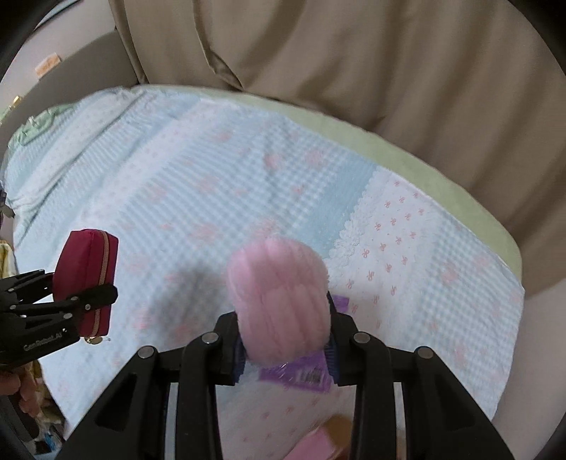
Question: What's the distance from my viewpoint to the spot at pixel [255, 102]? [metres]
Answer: 0.541 metres.

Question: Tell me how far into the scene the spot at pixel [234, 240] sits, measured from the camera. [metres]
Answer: 0.353 metres.

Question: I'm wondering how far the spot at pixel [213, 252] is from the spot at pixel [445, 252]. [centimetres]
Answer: 42.6 centimetres.

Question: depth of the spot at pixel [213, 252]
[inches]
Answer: 13.6 inches.

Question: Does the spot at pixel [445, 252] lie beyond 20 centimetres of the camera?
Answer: Yep.

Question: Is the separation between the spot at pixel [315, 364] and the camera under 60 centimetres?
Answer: Yep.

